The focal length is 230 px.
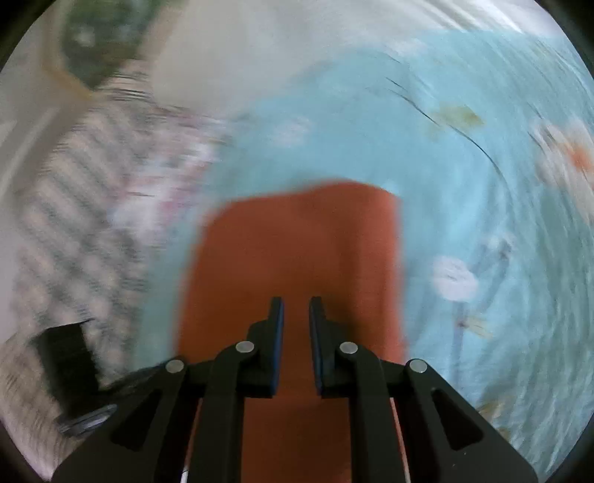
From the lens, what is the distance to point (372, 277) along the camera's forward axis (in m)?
0.127

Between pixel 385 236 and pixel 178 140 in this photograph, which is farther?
pixel 178 140

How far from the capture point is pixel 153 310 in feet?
1.376

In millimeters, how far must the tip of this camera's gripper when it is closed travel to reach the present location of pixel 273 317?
31

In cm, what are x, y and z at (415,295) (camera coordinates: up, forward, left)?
(-3.6, 14.1, -8.4)

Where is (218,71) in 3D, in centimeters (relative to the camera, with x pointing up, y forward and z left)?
(40.8, 40.2, 18.2)

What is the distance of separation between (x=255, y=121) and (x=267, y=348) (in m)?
0.498

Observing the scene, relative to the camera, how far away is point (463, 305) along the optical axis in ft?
0.382

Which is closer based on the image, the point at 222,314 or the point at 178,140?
the point at 222,314

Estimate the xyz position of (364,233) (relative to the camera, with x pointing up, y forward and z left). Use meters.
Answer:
(0.007, 0.141, -0.044)

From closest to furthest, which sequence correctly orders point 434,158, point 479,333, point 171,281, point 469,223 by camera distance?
point 479,333
point 469,223
point 434,158
point 171,281

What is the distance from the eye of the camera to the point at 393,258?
0.129 metres

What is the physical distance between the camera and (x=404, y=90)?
0.217 m

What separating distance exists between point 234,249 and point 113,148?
0.599 meters

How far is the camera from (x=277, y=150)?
34.9 centimetres

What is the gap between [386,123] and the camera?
224 mm

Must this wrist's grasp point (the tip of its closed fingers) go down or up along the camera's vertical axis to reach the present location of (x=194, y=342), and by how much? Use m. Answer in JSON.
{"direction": "down", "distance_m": 0.062}

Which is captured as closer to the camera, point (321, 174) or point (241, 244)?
point (241, 244)

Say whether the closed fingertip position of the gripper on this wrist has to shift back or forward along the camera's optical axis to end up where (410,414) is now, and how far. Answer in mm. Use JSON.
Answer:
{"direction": "back", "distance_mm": 81}

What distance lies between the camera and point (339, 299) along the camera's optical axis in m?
0.133

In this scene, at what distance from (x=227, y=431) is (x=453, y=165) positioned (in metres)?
0.233

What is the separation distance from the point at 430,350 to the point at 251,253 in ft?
0.552

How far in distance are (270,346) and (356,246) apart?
8.6 cm

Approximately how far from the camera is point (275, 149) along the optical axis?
353mm

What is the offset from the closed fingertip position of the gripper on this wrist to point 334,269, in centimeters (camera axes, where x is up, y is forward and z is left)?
(2.0, 1.6, -2.4)

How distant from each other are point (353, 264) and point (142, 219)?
22.63 inches

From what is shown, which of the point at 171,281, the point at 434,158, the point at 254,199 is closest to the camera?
the point at 434,158
